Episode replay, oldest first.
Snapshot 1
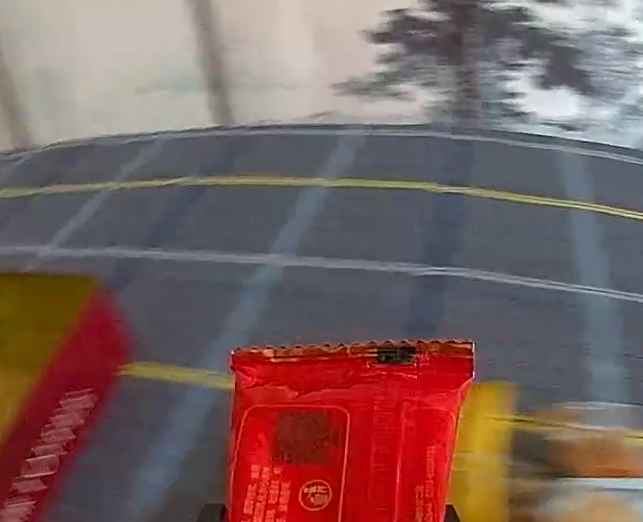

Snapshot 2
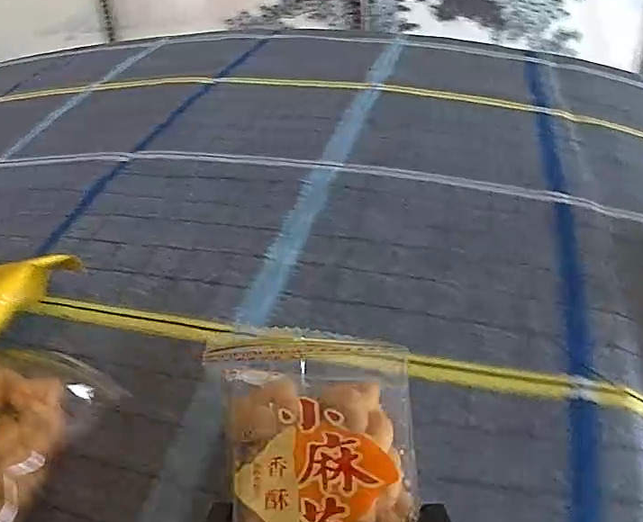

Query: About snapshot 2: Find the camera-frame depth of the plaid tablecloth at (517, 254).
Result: I'd say 19.8 centimetres.
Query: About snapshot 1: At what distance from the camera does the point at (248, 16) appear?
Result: I'd estimate 95.5 centimetres.
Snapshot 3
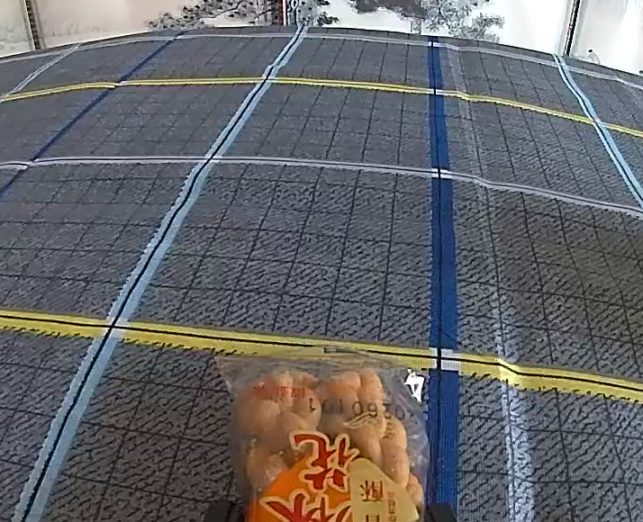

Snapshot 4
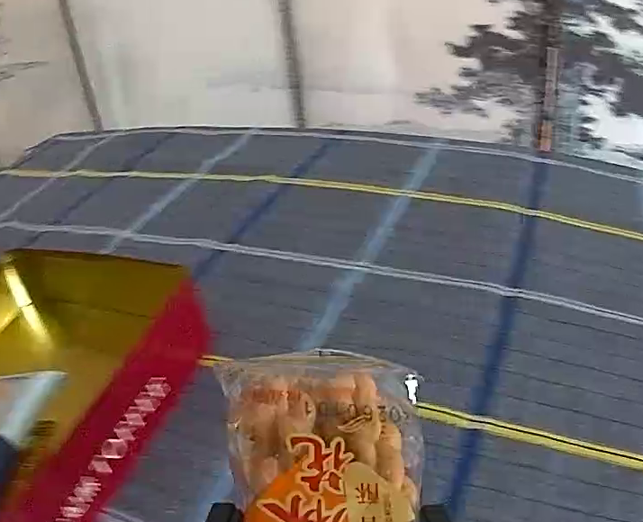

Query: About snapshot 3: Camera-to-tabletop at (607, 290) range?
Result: 18.6 centimetres.
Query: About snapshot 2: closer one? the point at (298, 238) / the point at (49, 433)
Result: The point at (49, 433) is closest.
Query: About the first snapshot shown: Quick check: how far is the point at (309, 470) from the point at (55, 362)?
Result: Approximately 17.9 centimetres.
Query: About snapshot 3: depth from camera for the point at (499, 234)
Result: Close to 20.9 centimetres.
